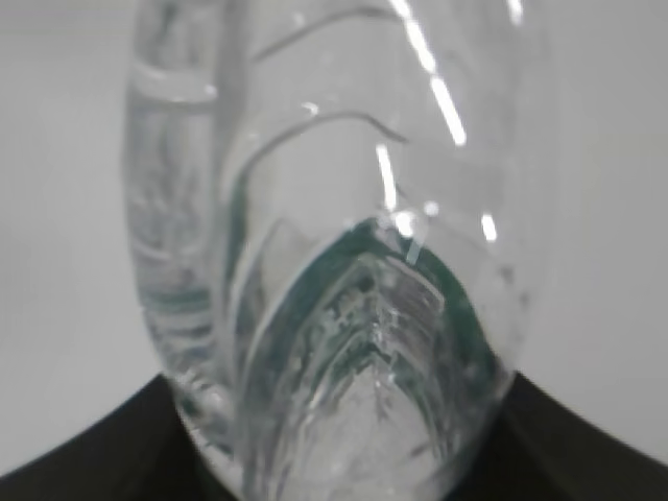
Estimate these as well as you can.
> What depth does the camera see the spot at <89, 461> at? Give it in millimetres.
roughly 67 mm
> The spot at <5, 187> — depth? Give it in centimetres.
roughly 35.8 cm
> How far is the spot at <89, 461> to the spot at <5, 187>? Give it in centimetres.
roughly 35.7 cm
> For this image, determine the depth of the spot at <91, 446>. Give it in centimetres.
roughly 7.2 cm
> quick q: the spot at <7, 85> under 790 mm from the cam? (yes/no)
yes
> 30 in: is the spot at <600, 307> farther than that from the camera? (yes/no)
no
